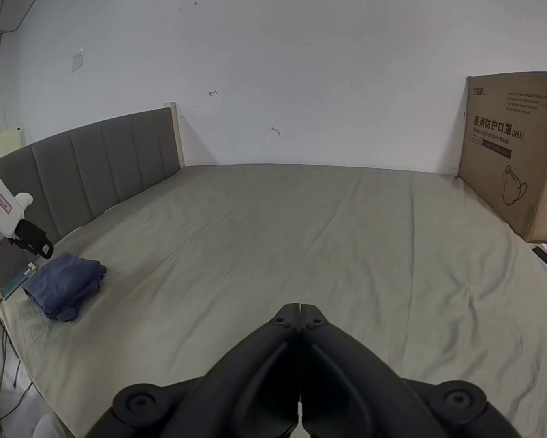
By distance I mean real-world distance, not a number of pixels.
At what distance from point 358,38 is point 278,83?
1.384 feet

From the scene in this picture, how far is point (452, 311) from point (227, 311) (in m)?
0.375

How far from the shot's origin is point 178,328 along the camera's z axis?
0.324 m

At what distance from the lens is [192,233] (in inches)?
22.98

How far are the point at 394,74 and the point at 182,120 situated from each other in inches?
44.06

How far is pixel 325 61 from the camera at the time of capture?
0.845m

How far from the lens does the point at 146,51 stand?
101.8 cm

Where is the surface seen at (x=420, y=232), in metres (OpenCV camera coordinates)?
(0.364, 0.036, 0.495)

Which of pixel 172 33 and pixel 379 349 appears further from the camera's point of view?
pixel 172 33

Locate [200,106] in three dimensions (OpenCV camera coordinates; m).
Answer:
(-0.405, -0.597, 1.109)

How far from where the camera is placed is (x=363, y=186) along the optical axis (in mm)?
782

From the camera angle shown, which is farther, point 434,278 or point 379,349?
point 434,278

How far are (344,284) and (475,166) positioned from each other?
856mm

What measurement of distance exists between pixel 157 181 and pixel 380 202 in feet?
3.353

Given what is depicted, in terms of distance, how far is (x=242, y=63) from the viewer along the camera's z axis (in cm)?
94.9

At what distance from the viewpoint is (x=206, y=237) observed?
1.839 feet

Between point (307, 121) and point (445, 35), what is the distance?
0.800m

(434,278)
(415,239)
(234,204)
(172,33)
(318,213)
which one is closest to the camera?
(434,278)

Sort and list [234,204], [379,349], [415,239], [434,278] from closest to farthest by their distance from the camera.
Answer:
1. [379,349]
2. [434,278]
3. [415,239]
4. [234,204]

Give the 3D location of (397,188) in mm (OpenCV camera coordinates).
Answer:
(450, -110, 752)

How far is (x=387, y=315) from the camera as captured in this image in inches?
12.16

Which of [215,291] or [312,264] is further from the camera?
[312,264]

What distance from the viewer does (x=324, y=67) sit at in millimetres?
860
